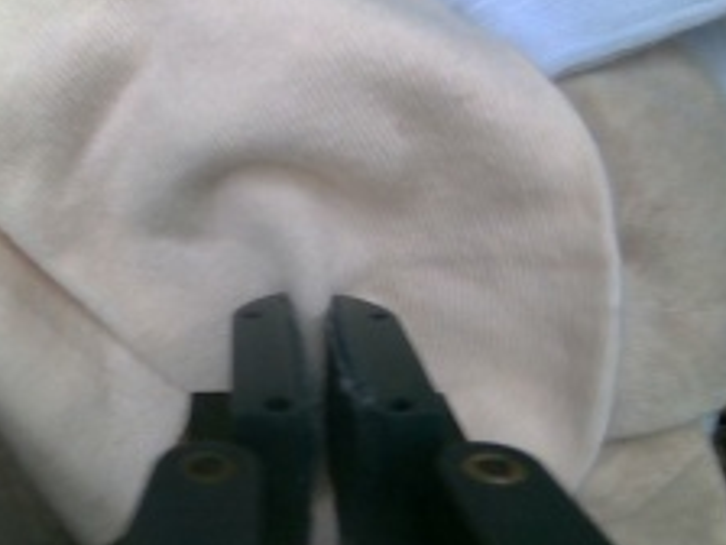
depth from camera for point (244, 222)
9.2 cm
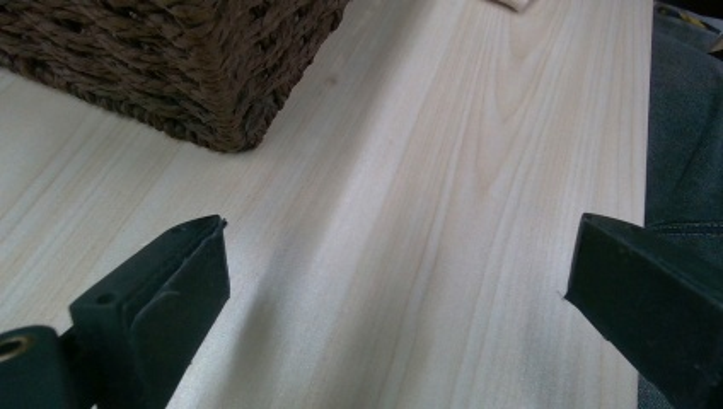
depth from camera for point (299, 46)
15.4 cm
